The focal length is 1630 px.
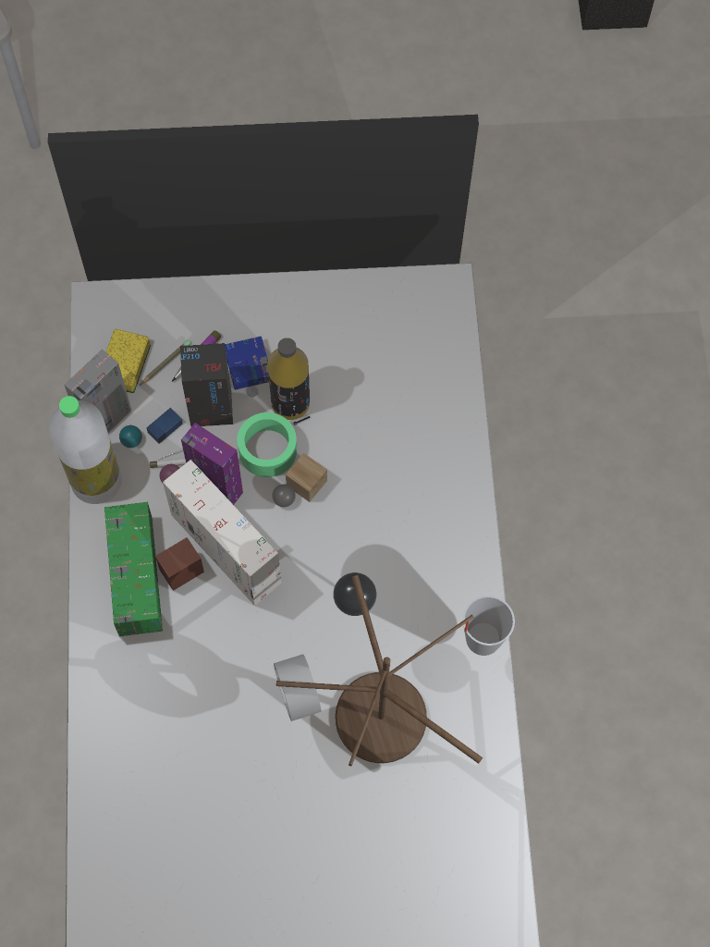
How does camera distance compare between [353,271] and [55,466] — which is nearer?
[353,271]

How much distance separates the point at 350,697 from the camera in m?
2.655

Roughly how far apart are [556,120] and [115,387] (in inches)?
73.79

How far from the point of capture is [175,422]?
111.38 inches

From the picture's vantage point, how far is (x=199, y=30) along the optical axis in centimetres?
427.9

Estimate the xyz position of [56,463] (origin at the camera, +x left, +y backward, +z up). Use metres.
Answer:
(0.697, -3.808, 0.023)

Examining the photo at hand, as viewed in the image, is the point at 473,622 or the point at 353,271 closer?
the point at 473,622

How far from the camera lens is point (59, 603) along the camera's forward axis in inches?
144.82

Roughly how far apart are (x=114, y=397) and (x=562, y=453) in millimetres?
1397

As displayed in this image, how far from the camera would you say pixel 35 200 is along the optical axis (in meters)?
4.078

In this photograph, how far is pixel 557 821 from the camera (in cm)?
350.4

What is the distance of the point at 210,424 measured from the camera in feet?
9.330

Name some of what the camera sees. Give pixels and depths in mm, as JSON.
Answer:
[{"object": "cube", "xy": [306, 477], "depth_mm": 2761}, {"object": "pencil", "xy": [165, 362], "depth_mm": 2887}]

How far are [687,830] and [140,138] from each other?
6.092 feet

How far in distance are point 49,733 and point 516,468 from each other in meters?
1.223

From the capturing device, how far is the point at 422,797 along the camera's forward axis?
102.68 inches

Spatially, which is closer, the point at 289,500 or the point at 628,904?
the point at 289,500

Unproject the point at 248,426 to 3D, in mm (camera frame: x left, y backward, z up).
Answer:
(183, -2799, 80)
